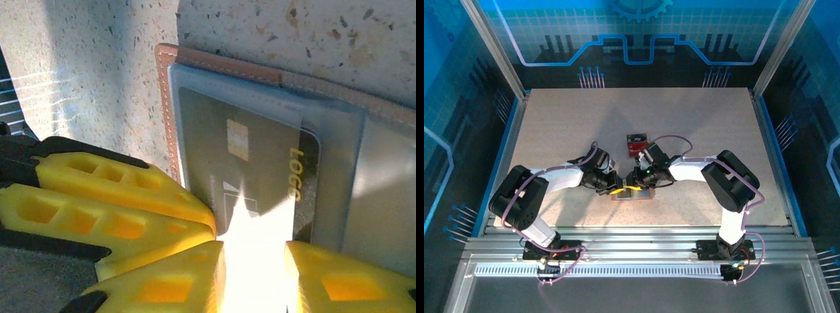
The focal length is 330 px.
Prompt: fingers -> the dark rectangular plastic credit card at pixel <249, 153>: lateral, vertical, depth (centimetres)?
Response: 0.2 cm left / 2.8 cm up / 1.1 cm forward

